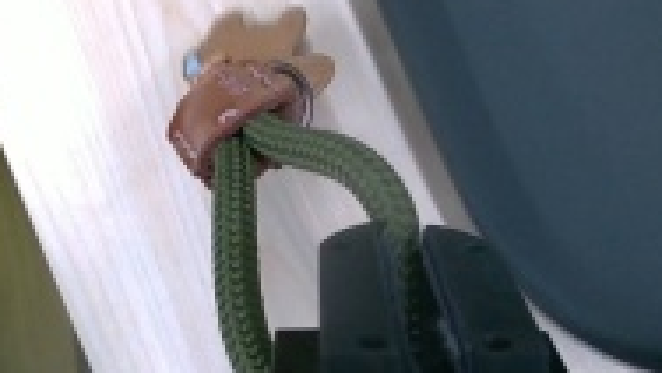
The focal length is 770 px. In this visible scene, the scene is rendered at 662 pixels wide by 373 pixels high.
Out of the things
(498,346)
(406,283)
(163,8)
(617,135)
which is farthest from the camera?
(163,8)

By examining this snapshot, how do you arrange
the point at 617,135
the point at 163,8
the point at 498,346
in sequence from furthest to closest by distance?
1. the point at 163,8
2. the point at 617,135
3. the point at 498,346

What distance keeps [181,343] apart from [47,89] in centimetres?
9.5

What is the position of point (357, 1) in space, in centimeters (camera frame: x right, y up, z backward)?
(0.8, 5.7, -24.1)

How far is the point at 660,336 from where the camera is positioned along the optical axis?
0.744 ft

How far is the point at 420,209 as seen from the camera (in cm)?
24.1

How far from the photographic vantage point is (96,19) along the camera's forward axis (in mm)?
253

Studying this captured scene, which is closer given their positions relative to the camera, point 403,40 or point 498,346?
point 498,346

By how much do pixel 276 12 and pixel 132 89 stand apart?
2.10 inches

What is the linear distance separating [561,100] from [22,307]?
0.229 metres

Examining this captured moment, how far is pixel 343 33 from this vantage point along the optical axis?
0.242m

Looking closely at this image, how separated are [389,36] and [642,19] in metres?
0.074

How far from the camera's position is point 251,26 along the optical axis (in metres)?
0.245

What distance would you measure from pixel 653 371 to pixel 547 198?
0.191 feet

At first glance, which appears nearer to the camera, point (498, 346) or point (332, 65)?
point (498, 346)

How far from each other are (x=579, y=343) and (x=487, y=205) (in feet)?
0.168

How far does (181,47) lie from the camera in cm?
24.9

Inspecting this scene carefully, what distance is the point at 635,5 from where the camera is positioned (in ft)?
0.746

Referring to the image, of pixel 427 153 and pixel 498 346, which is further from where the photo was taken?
pixel 427 153

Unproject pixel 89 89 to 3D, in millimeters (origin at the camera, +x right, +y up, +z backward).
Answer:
(-79, 31, -254)

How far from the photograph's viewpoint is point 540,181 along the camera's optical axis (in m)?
0.233

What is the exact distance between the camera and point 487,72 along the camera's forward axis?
0.234 m

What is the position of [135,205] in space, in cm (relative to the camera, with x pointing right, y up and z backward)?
(-6.4, -0.7, -25.2)
